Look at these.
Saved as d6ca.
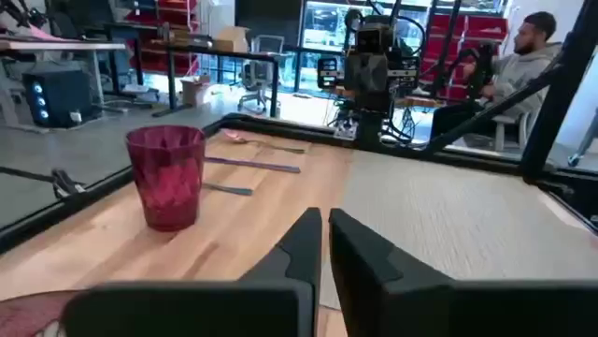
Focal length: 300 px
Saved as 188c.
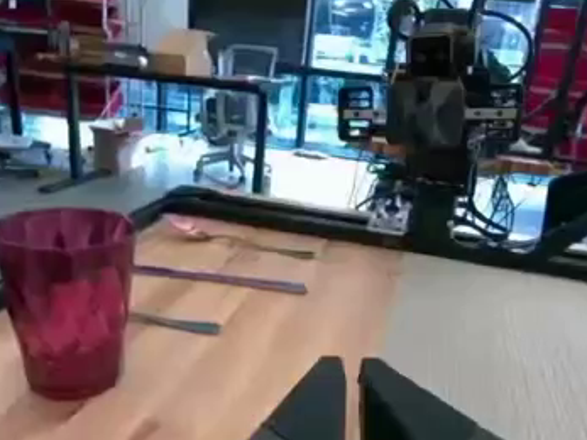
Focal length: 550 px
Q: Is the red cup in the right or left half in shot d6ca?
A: Left.
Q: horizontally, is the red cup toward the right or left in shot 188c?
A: Left.
